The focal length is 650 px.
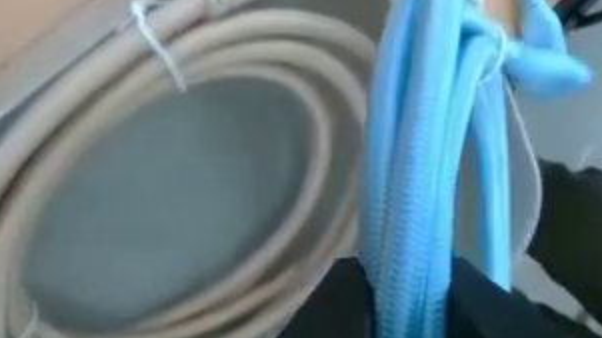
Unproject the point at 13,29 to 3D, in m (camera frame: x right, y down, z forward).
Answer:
(-0.082, -0.040, 0.190)

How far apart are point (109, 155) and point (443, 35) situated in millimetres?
141

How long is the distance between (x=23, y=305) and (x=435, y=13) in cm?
15.2

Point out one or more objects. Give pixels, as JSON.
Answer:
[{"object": "cream coiled cable", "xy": [163, 203]}, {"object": "light blue coiled cable", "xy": [423, 203]}]

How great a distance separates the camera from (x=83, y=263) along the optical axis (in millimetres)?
220

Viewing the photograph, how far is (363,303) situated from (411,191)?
0.71 inches

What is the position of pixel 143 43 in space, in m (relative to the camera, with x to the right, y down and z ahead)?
(-0.041, -0.033, 0.173)

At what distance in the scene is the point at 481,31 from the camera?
0.105 meters

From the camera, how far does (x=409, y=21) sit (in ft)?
0.342

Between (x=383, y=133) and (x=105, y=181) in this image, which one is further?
(x=105, y=181)

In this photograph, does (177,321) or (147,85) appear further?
(177,321)

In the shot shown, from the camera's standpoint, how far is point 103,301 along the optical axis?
227mm

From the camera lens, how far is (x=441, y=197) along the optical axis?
0.094 m

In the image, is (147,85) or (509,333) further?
(147,85)

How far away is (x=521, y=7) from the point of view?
12.30 inches

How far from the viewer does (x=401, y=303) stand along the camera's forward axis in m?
0.090

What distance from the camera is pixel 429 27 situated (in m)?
0.100
